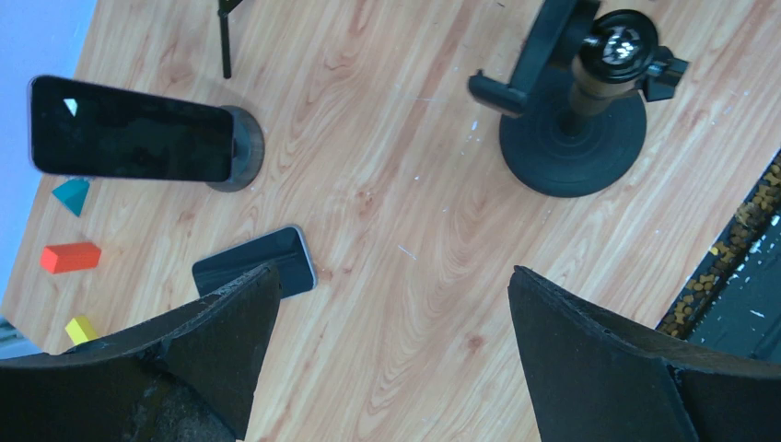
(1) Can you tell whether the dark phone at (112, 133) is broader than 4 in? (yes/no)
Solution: no
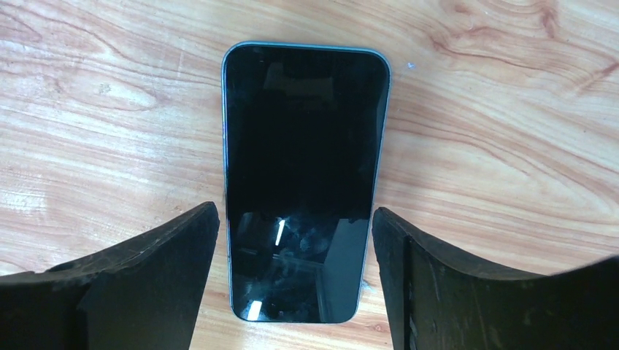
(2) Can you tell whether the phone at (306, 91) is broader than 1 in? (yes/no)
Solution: yes
